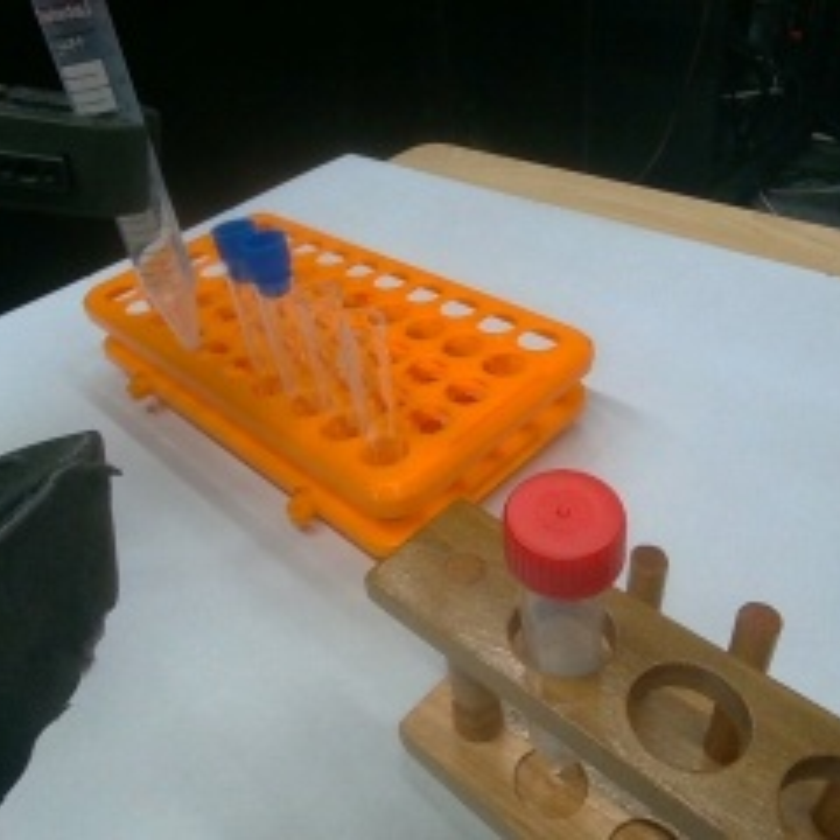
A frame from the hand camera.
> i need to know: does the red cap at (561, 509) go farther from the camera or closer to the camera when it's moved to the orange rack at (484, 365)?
Farther.
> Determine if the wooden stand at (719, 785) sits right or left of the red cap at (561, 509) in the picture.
Right.
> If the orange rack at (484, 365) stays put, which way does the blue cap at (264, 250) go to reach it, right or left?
Right.
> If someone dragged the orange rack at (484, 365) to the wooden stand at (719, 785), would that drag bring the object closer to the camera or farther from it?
Closer.
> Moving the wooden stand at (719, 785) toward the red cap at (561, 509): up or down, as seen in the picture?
Up.
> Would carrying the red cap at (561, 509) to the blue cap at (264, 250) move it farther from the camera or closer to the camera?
Farther.
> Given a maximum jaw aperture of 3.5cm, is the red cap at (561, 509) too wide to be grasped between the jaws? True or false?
False.
